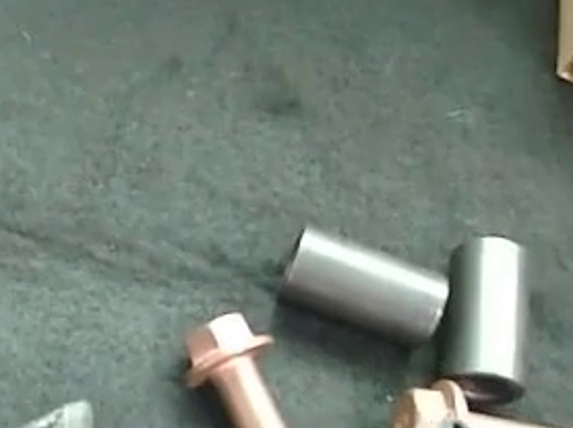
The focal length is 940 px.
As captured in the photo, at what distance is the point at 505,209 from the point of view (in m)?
0.24

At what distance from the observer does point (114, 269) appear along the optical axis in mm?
212

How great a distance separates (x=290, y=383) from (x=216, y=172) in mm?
55

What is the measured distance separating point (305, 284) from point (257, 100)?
0.06 meters

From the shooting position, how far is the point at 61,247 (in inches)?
8.25

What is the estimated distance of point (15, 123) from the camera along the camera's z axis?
223mm

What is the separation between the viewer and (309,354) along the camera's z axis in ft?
0.70

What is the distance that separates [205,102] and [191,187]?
2.5 centimetres

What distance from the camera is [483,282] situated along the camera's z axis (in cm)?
21.2

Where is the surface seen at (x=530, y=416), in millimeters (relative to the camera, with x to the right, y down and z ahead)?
(53, 45, 212)

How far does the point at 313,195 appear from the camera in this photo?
0.755 feet

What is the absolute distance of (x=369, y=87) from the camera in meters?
0.25

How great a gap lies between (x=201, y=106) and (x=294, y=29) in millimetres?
37

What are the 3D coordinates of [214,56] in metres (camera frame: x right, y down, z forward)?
(-0.019, -0.041, 0.249)

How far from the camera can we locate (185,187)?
22.7cm

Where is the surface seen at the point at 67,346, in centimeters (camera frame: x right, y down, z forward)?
(-4.7, 2.8, 19.9)

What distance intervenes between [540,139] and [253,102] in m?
0.07

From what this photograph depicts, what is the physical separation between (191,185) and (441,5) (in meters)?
0.09
